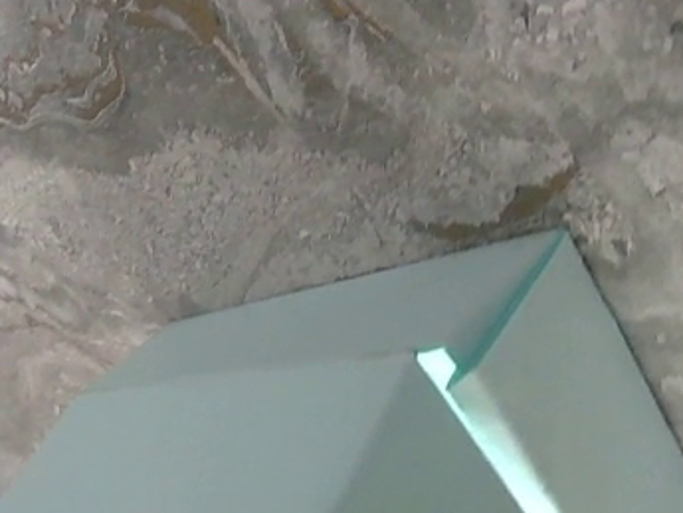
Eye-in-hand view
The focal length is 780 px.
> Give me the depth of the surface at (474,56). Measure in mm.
132 mm
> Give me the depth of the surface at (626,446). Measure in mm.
140 mm
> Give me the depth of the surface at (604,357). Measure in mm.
140 mm
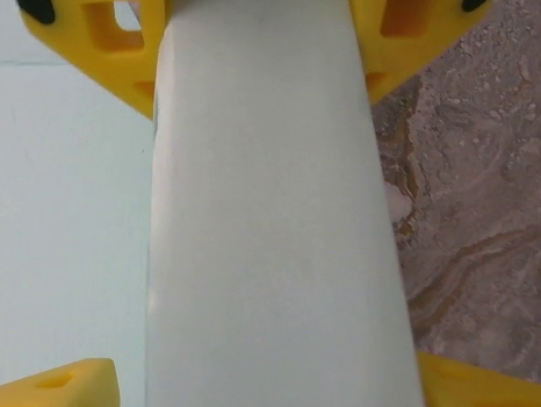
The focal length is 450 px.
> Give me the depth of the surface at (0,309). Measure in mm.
155 mm
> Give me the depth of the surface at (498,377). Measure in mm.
79 mm
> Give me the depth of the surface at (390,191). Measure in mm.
191 mm
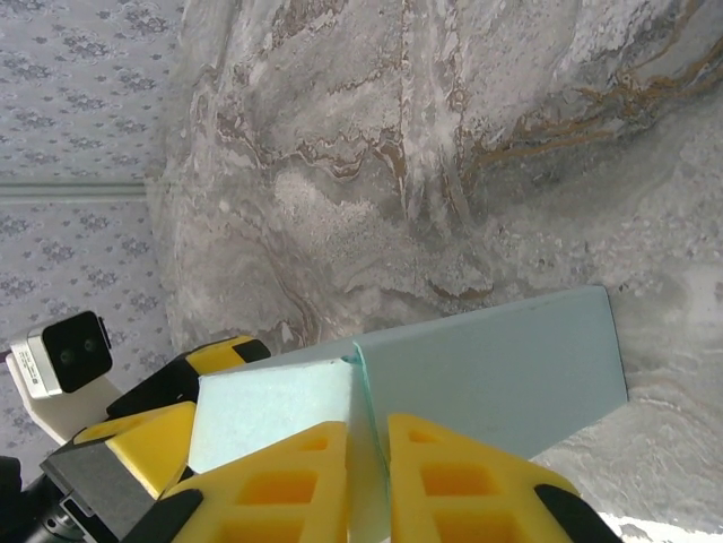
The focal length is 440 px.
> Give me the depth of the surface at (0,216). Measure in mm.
776 mm
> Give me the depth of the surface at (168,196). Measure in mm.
700 mm
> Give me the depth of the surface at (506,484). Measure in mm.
64 mm
